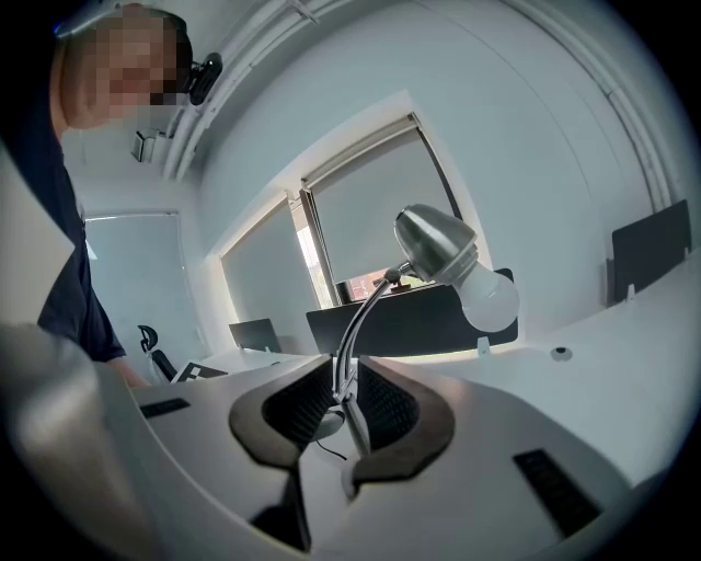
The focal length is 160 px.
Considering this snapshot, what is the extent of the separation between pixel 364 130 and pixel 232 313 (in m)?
2.030

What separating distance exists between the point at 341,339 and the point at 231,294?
1.543 m

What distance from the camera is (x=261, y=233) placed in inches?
46.03

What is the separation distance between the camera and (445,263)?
4.09 inches

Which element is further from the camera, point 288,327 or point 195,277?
point 195,277

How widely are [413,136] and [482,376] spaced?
3.305 ft

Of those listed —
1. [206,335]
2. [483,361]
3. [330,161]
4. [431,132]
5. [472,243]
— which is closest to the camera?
[472,243]

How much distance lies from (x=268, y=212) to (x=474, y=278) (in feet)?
4.238

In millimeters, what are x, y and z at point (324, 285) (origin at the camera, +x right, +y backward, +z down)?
(-148, -1001, 45)

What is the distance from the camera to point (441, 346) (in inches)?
19.13

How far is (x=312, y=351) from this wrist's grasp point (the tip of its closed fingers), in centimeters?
113.4

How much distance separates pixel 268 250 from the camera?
1156 millimetres

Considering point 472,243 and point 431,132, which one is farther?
point 431,132

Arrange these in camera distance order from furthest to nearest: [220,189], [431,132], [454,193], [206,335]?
[206,335]
[220,189]
[454,193]
[431,132]

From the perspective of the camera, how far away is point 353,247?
88.5 cm

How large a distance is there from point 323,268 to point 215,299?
1424 mm

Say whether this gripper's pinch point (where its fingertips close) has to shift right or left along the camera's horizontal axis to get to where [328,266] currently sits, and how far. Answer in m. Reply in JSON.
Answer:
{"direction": "left", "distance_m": 0.120}

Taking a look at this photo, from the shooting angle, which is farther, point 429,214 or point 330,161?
point 330,161

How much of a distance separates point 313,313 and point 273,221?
0.764 meters

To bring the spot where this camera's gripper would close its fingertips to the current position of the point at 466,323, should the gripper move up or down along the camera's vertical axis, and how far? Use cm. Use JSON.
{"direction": "down", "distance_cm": 8.8}

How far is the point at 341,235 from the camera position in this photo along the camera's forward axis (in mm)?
903

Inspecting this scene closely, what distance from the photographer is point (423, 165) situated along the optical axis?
652 mm

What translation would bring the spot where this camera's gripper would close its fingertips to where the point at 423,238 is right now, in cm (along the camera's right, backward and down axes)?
(6.0, -0.5, -8.2)

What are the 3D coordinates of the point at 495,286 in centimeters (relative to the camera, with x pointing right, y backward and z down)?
(11.1, -10.1, 0.6)

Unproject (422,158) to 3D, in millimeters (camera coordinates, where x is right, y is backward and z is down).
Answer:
(345, -646, -566)

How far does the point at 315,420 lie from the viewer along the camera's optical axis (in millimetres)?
81

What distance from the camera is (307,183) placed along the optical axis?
92.1 cm
